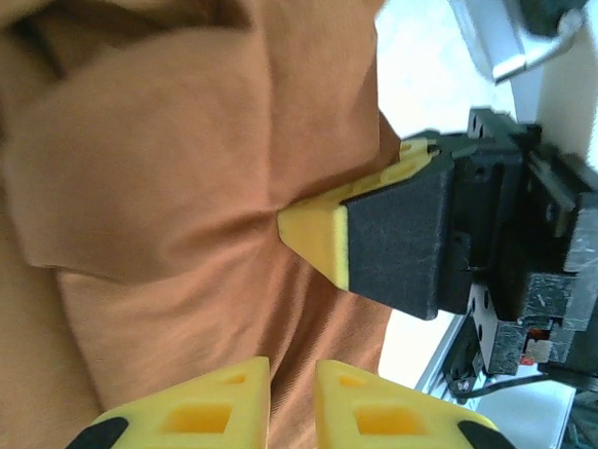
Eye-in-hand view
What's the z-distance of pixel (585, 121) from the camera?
approx. 12.2 cm
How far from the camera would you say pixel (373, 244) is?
approx. 14.6 cm
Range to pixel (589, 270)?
approx. 11.0 cm
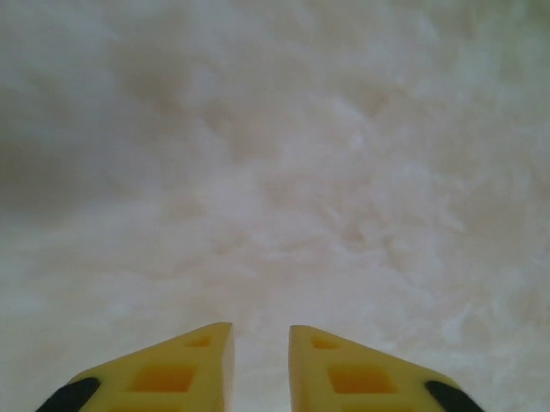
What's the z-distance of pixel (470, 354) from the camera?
approx. 22.7 cm
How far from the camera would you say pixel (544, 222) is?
approx. 25.3 cm
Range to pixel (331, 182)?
approx. 21.8 cm
